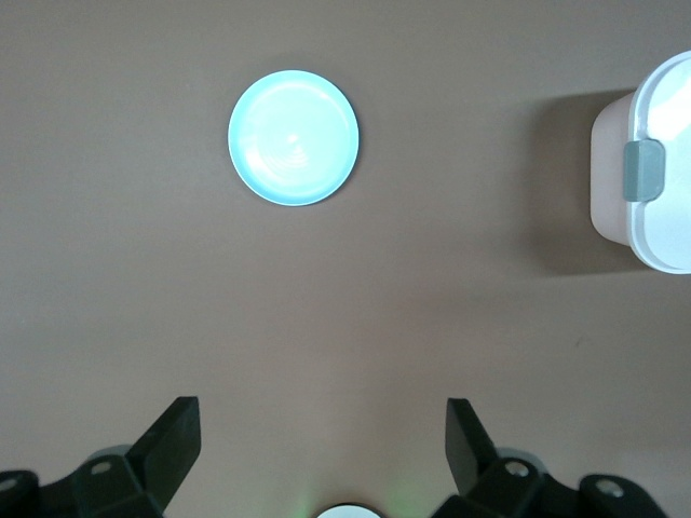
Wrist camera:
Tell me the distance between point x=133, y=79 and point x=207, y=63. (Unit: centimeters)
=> 11 cm
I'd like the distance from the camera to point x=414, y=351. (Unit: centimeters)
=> 66 cm
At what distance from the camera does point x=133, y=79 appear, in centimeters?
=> 60 cm
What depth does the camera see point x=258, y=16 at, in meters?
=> 0.58 m
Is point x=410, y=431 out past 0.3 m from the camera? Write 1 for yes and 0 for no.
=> 1
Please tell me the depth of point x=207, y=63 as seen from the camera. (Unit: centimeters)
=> 59 cm
